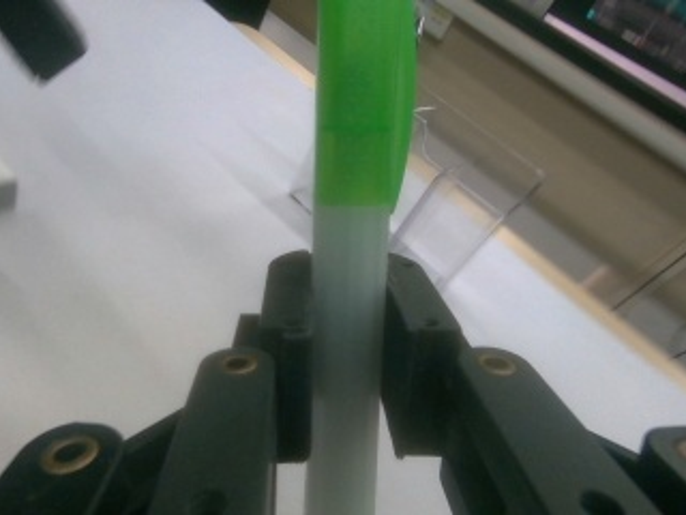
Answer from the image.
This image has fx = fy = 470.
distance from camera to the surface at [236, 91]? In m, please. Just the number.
0.424
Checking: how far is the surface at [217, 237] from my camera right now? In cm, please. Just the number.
27.1
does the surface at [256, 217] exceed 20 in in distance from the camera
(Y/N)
N
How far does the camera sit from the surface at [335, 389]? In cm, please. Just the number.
8.7
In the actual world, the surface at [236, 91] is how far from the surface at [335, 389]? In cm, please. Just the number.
39.3
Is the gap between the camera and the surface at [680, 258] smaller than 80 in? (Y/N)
Y
